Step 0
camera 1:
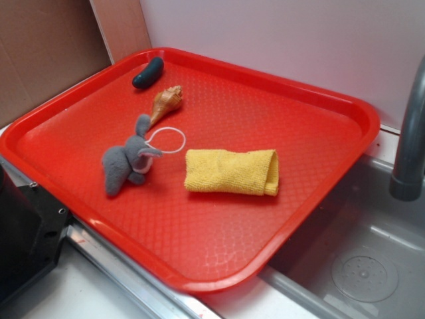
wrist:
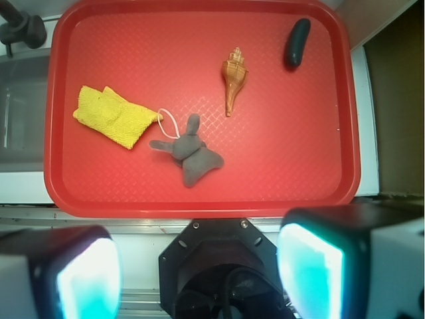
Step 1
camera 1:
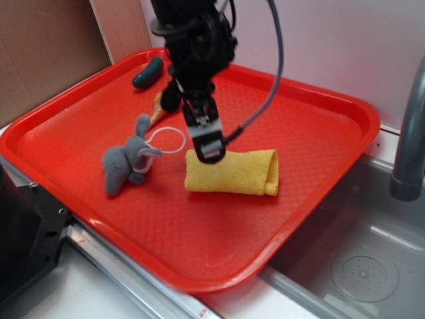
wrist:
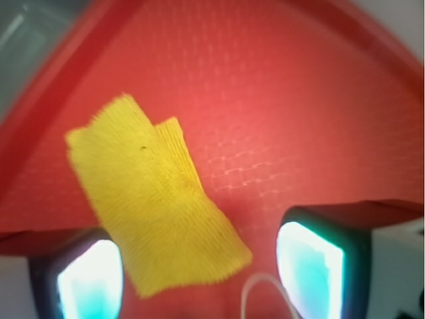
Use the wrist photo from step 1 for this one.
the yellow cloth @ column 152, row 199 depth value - 10.1 centimetres
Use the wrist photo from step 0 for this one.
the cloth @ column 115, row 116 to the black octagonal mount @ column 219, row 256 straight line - 19.9 centimetres
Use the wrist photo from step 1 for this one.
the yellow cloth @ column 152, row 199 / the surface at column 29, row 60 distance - 12.6 centimetres
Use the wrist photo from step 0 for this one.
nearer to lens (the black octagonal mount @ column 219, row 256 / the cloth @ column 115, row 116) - the black octagonal mount
